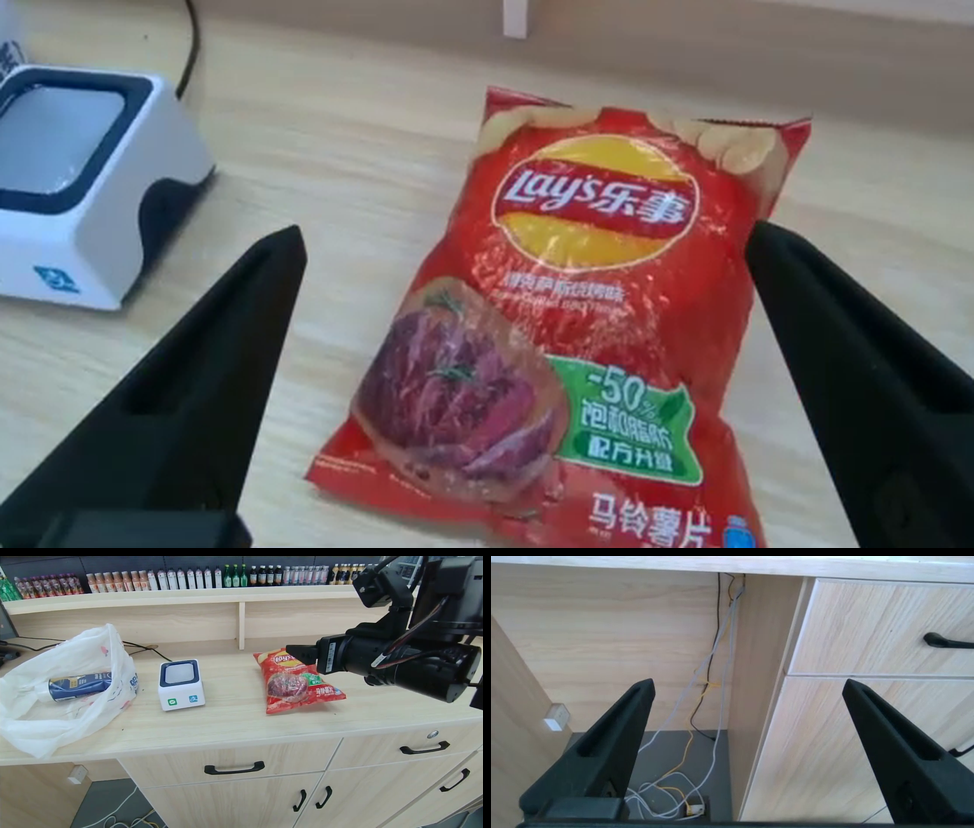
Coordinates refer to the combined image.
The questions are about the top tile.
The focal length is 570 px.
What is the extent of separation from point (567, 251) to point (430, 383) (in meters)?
0.072

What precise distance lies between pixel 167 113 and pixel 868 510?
325 mm

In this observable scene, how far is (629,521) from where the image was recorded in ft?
0.593

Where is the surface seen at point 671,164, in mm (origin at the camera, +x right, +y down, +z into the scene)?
(79, -46, 242)

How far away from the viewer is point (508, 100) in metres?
0.292

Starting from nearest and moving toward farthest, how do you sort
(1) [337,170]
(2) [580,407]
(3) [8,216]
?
(2) [580,407] < (3) [8,216] < (1) [337,170]

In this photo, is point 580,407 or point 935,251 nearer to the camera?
point 580,407

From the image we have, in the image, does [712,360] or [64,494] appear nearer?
[64,494]

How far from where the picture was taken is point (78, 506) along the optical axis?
62 millimetres

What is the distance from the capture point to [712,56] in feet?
1.248

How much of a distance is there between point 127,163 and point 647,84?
300 mm

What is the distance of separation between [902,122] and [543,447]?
312 mm

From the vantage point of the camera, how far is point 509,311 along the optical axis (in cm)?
21.2

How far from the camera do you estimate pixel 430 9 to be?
0.438 m

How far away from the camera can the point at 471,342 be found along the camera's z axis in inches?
8.24

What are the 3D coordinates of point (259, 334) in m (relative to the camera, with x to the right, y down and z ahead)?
(-0.037, 0.010, 0.094)

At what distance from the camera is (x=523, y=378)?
19.9cm
